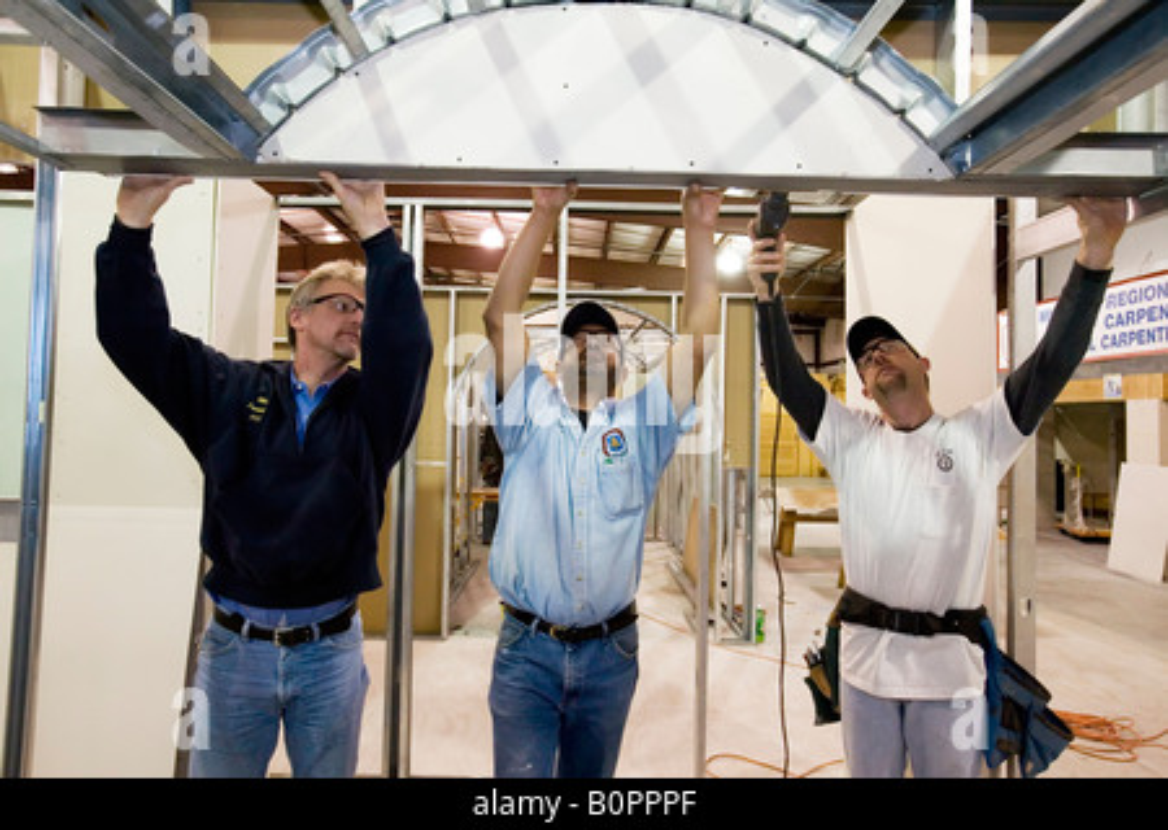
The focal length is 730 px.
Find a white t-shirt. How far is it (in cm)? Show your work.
Location: (917, 535)
Endpoints: (909, 699), (933, 416)
Size in pixels = sqrt((933 - 909)^2 + (699 - 416)^2) = 284 px
Physical size ≈ 66.7 cm
Depth = focal length * physical size / size in pixels = 730 * 66.7 / 284 = 171.4 cm
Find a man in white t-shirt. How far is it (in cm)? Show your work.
Location: (922, 507)
Endpoints: (881, 776), (1073, 201)
Size in pixels = sqrt((1073 - 881)^2 + (776 - 201)^2) = 606 px
Physical size ≈ 141.4 cm
Depth = focal length * physical size / size in pixels = 730 * 141.4 / 606 = 170.3 cm
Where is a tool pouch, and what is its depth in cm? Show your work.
Location: (1018, 714)
Endpoints: (982, 621), (1042, 771)
Size in pixels = sqrt((1042 - 982)^2 + (771 - 621)^2) = 162 px
Physical size ≈ 39.3 cm
Depth = focal length * physical size / size in pixels = 730 * 39.3 / 162 = 177.1 cm
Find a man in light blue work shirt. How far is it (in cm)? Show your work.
Location: (577, 501)
Endpoints: (546, 776), (572, 185)
Size in pixels = sqrt((572 - 546)^2 + (776 - 185)^2) = 592 px
Physical size ≈ 135.9 cm
Depth = focal length * physical size / size in pixels = 730 * 135.9 / 592 = 167.6 cm
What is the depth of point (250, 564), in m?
1.527
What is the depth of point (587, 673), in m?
1.637
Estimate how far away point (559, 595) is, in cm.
165.1
